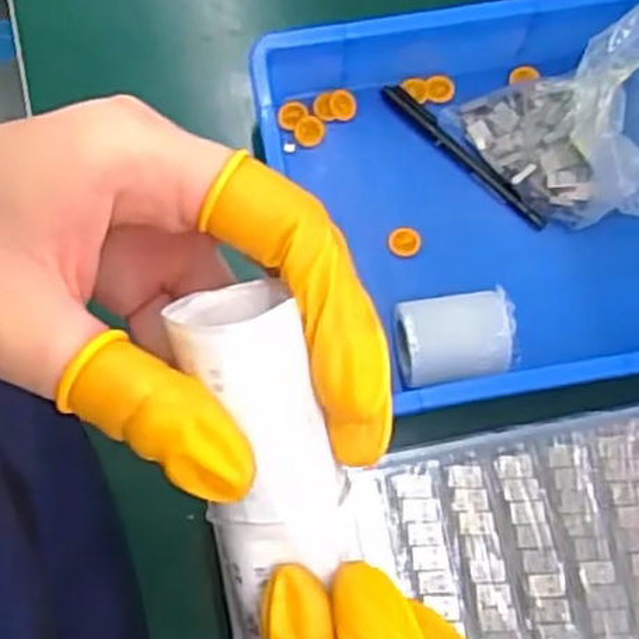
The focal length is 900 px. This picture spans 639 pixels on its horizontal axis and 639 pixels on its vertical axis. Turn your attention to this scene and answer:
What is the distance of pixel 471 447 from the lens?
1.630 feet

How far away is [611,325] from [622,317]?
0.010 m

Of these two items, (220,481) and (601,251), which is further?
(601,251)

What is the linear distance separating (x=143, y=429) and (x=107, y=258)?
0.054 m

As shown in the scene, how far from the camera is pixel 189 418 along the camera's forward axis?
176 mm

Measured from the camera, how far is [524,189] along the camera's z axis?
0.592 meters

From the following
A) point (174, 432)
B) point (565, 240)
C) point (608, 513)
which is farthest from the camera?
point (565, 240)

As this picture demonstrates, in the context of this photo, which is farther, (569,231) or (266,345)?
(569,231)

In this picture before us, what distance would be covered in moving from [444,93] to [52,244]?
481mm

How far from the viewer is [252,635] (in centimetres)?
20.6

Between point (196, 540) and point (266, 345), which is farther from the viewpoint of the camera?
point (196, 540)

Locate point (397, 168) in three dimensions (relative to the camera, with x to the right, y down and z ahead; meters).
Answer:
(0.051, -0.100, 0.603)

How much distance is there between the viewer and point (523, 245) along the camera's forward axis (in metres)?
0.593

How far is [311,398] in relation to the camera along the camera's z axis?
18.6 centimetres

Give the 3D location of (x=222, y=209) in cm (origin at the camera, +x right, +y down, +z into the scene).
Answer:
(-2.0, -2.2, 18.4)

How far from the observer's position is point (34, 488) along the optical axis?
1.366ft

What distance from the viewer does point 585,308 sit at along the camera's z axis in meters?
0.592

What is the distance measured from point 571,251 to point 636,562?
0.206m

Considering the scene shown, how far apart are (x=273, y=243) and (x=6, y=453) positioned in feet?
0.842

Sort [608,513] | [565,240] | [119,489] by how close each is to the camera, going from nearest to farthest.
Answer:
1. [608,513]
2. [119,489]
3. [565,240]

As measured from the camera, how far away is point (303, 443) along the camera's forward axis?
18.8cm

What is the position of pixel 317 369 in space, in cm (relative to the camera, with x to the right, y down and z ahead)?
(-0.1, 1.0, 18.4)

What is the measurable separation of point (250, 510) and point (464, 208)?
1.428 ft
